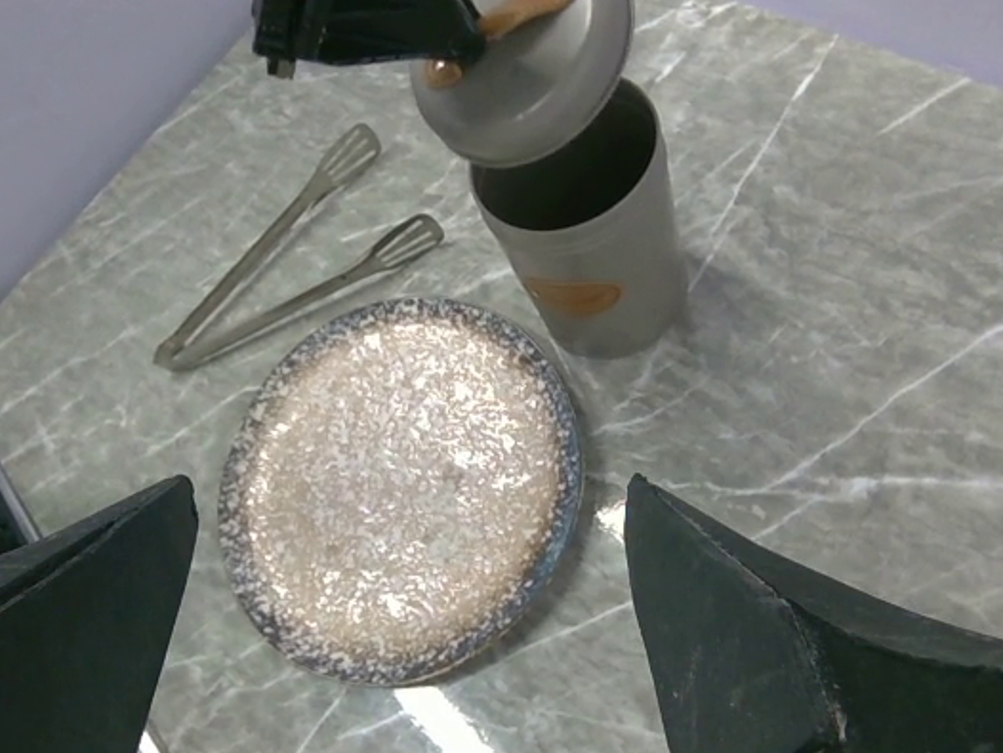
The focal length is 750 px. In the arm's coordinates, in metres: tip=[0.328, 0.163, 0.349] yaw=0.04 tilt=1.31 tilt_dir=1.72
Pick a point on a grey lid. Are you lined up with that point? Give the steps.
Grey lid: at (546, 79)
Going straight down, the gripper lands at: (641, 655)
Gap right in the image ≈ 0.015 m, ignoring height (the point only appears left of the landing spot because of the viewpoint)
Gap up in the image ≈ 0.218 m
Image right, in the arm's axes = (cos(yaw), sin(yaw)) = (cos(0.04), sin(0.04)) = (0.999, 0.040)
Image up, in the arm's axes = (-sin(yaw), cos(yaw)) = (-0.040, 0.999)
Move = gap right · image right + gap up · image up = 0.015 · (0.999, 0.040) + 0.218 · (-0.040, 0.999) = (0.006, 0.218) m
Goal = tip + move = (0.328, 0.163) + (0.006, 0.218) = (0.334, 0.381) m
Distance to move = √(0.006² + 0.218²) = 0.218 m
Lined up (within 0.02 m)? 0.218 ≥ 0.02, so no
